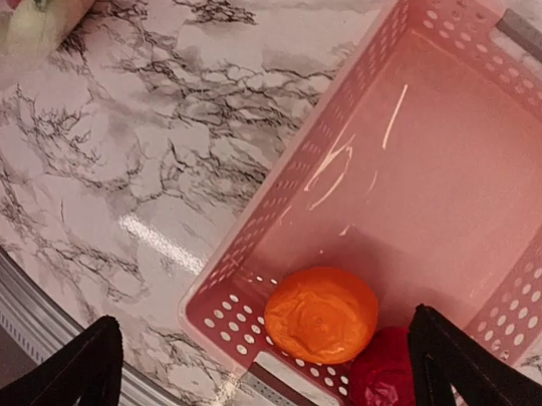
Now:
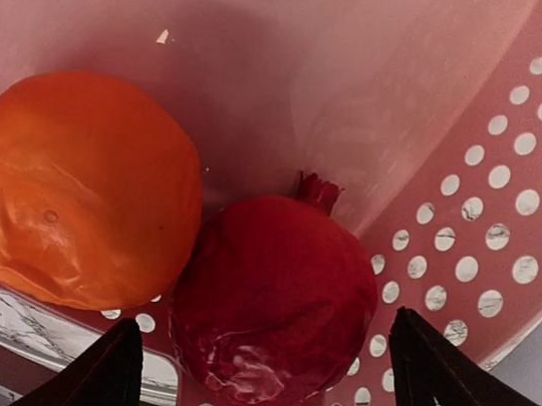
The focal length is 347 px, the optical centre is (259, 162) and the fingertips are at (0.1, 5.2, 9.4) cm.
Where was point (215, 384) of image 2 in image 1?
[365, 397]
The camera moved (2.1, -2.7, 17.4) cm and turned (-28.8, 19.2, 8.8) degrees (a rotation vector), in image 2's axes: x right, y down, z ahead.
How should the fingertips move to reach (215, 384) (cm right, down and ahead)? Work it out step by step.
Match in image 1: (365, 397)
Lens distortion: too large to triangulate
Depth ≈ 8.5 cm
Right of the camera ≈ -1.3 cm
Down from the camera ≈ 6.4 cm
From the fingertips = (right, down, depth) - fingertips = (-1.3, 6.4, 8.5) - (0.1, 5.2, 9.4) = (-1.4, 1.2, -0.9) cm
Would the fingertips close on that exact spot? yes
